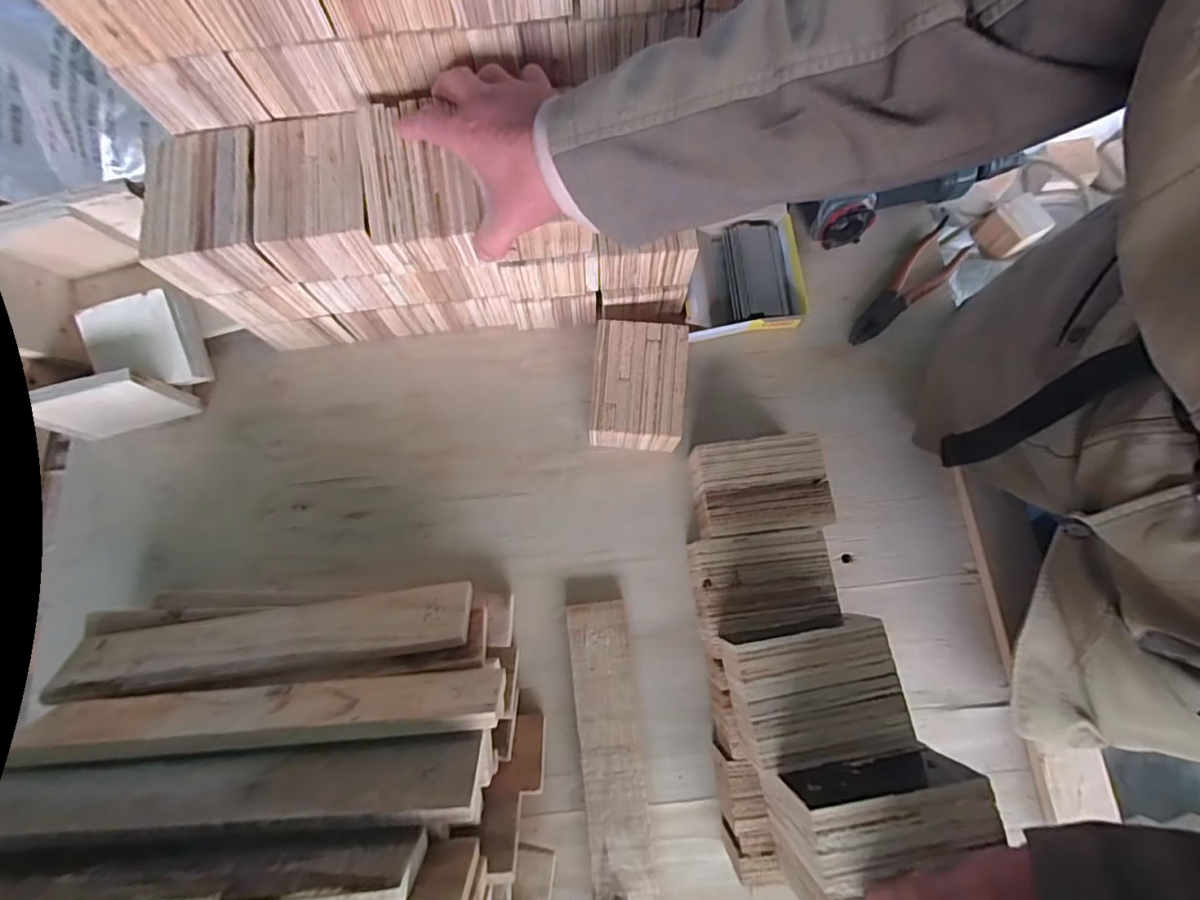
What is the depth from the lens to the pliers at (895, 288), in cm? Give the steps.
Edge pixels: (947, 227), (847, 339)
Real span across the view ≈ 17.1 cm
Span in pixels = √((947 − 847)² + (339 − 227)²) = 150 px
Focal length ≈ 540 px
Depth = focal length × real span ÷ span in pixels = 540 × 17.1 ÷ 150 = 61.6 cm
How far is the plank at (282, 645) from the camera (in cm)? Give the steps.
Edge pixels: (64, 664), (470, 620)
Real span across the view ≈ 36.7 cm
Span in pixels = √((470 − 64)² + (664 − 620)²) = 408 px
Depth = focal length × real span ÷ span in pixels = 540 × 36.7 ÷ 408 = 48.6 cm
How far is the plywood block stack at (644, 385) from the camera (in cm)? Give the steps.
Edge pixels: (638, 321), (638, 450)
Real span across the view ≈ 13.7 cm
Span in pixels = 450 − 321 = 129 px
Depth = focal length × real span ÷ span in pixels = 540 × 13.7 ÷ 129 = 57.3 cm
